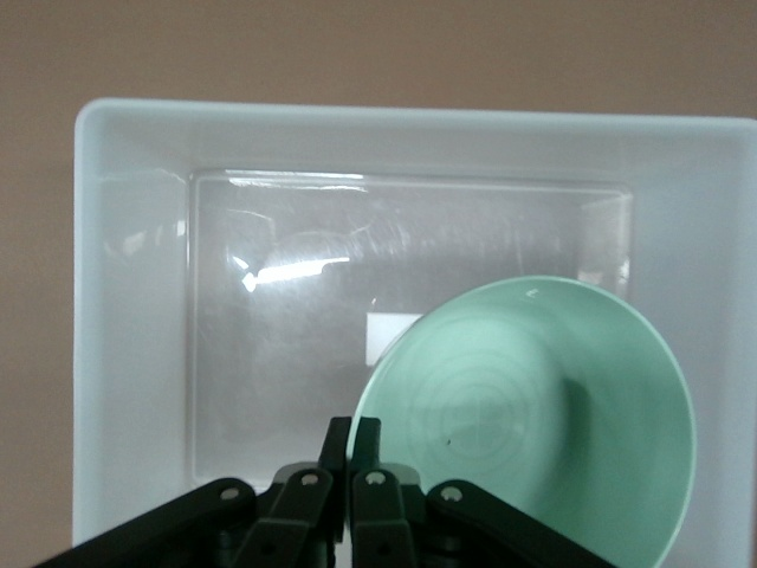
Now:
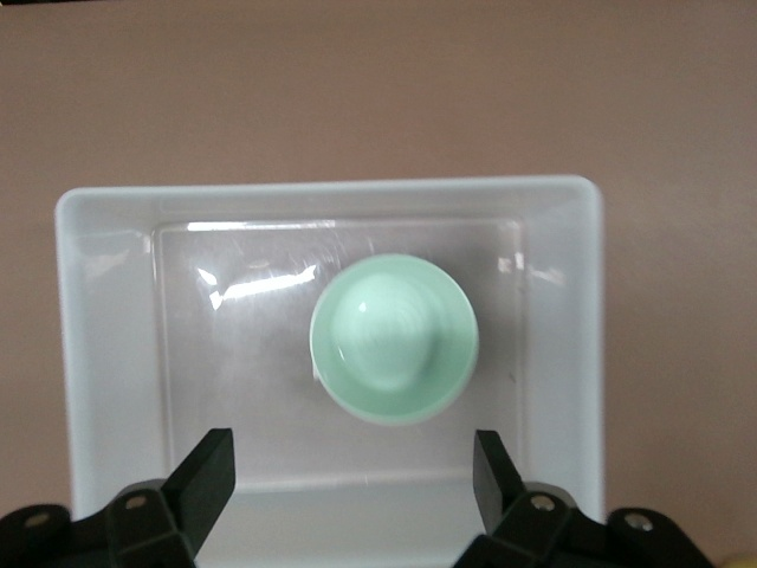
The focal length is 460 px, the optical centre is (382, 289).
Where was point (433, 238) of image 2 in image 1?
[525, 208]
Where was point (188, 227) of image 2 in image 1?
[228, 176]
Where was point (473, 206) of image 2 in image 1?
[587, 167]
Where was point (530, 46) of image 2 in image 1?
out of view
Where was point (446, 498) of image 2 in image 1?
hidden
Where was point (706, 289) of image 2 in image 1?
out of view
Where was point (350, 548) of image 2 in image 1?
out of view
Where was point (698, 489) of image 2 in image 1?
out of view
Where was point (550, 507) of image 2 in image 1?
on the gripper
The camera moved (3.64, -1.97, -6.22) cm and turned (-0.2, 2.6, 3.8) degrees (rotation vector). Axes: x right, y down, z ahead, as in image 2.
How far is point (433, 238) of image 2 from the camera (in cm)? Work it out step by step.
Same point in image 1: (525, 208)
Lens distortion: small
Without the rotation = (525, 208) rotated by (0.2, -2.6, -3.8) degrees = (497, 199)
Shift in x = 497 - 433 = 64 px
Pixels from centre = 497 - 382 = 115 px
Depth = (focal length × move right - pixels from centre × move ahead) / shift = (460 × 3.64 - 115 × (-6.22)) / 64 = (1674.4 - (-715.3)) / 64 = 2389.7 / 64 = 37.3 cm
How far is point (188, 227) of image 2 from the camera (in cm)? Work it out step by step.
Same point in image 1: (228, 176)
Lens distortion: small
Without the rotation = (228, 176) rotated by (0.2, -2.6, -3.8) degrees = (197, 184)
Shift in y = 184 - 227 = -43 px
Pixels from centre = 184 - 289 = -105 px
Depth = (focal length × move down - pixels from centre × move ahead) / shift = (460 × (-1.97) - (-105) × (-6.22)) / (-43) = (-906.2 - 653.1) / (-43) = -1559.3 / (-43) = 36.3 cm
